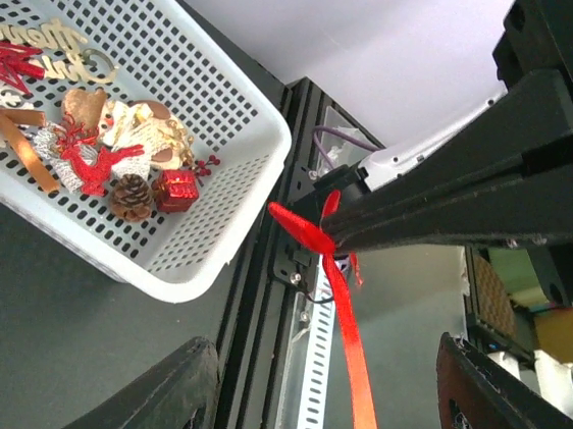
Q1. Relative to where the hand is now, is the pine cone left or right?
[A] right
[B] left
A1. [B]

Q2. The pine cone — how far ahead of the fingertips along the approach axis?
[A] 6 inches
[B] 10 inches
A2. [B]

Q3. With a tolerance of 1.5 inches, is the gripper pointed at the red ribbon at (307, 233)?
[A] Yes
[B] No
A3. [A]

